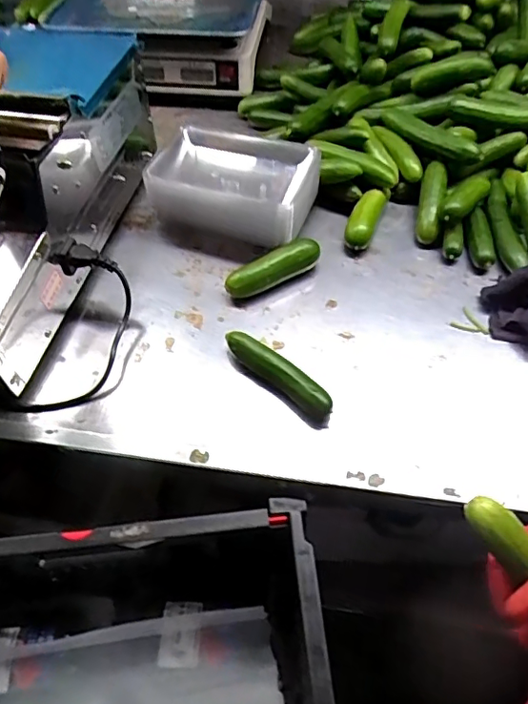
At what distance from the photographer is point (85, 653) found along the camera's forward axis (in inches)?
20.74

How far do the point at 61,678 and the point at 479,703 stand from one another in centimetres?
72.9

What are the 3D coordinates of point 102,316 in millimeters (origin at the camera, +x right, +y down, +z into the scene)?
(-194, -43, 632)

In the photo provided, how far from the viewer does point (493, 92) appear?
0.727 meters

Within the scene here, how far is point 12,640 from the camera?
1.744 feet

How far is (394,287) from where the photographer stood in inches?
25.10

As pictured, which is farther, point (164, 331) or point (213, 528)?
point (164, 331)

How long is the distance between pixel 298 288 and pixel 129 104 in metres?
0.345

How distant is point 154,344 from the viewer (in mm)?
585

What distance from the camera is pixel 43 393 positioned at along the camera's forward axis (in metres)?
0.559

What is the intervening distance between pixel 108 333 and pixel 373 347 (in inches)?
11.69

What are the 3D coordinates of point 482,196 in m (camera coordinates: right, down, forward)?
(0.277, -0.196, 0.669)

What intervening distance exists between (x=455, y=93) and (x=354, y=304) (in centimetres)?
34.8

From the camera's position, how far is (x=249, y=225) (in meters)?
0.647

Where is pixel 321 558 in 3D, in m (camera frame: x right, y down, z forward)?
(0.103, 0.368, 0.942)

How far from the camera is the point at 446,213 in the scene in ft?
2.097

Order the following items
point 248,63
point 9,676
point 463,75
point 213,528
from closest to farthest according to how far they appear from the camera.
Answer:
point 213,528, point 9,676, point 463,75, point 248,63

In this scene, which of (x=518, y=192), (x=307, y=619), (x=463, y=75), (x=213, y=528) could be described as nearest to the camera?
(x=307, y=619)

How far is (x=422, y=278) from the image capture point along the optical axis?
0.642m

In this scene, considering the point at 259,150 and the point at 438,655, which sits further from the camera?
the point at 438,655

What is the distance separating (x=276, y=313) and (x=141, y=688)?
0.410m

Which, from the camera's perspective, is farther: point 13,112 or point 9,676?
point 13,112

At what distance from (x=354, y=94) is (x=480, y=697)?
992 millimetres
